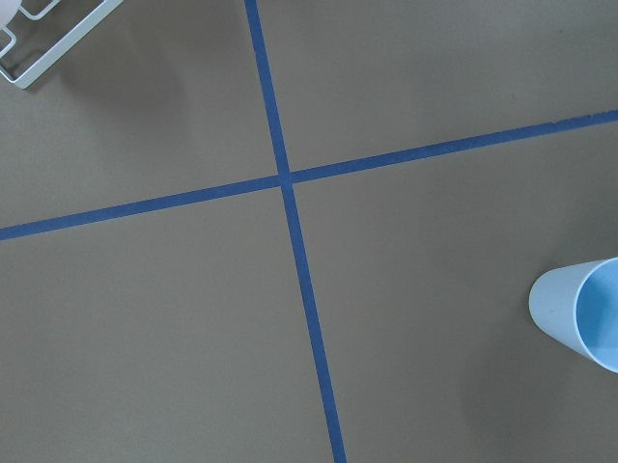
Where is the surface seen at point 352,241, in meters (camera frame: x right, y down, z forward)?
(0.037, 0.006, 0.379)

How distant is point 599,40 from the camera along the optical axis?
38.6cm

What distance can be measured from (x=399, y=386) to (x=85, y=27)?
1.324ft

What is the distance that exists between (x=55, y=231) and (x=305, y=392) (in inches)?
9.83

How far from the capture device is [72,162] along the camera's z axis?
38.1 cm

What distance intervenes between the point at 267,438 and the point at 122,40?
359 millimetres

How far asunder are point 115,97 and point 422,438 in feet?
1.268

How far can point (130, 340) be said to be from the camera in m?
0.375

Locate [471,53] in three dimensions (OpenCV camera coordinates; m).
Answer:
(0.139, -0.155, 0.385)

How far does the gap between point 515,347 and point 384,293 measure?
0.387 ft

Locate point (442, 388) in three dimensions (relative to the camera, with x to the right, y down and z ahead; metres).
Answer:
(0.111, 0.129, 0.374)

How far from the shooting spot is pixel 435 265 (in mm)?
378

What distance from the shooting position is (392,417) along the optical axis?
1.225 ft

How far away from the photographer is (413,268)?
378 millimetres

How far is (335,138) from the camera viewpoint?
15.04 inches

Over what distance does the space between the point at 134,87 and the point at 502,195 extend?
0.326 meters

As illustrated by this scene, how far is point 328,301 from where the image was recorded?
377 millimetres

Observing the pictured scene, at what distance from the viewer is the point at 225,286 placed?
1.236 ft
